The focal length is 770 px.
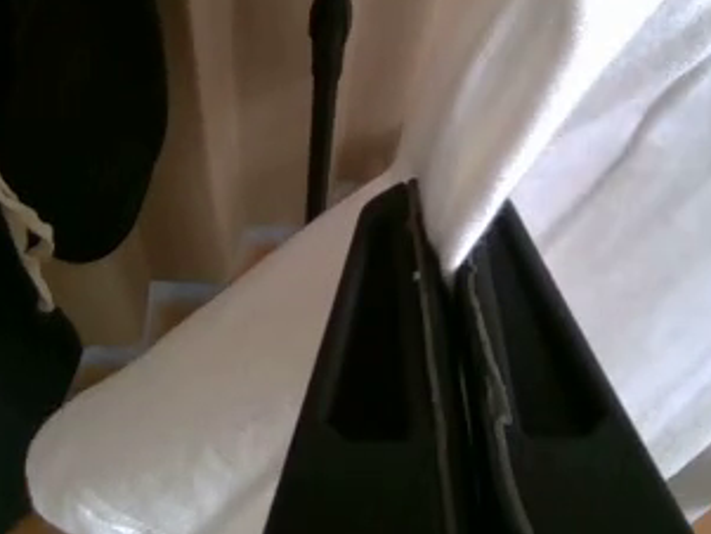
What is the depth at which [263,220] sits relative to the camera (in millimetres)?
1288

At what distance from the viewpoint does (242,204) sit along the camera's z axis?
119.5 cm

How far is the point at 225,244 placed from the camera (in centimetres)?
125.2

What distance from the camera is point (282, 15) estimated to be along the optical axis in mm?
902

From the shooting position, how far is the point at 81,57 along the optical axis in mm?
559

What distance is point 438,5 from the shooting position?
1.09m

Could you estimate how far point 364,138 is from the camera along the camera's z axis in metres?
1.29
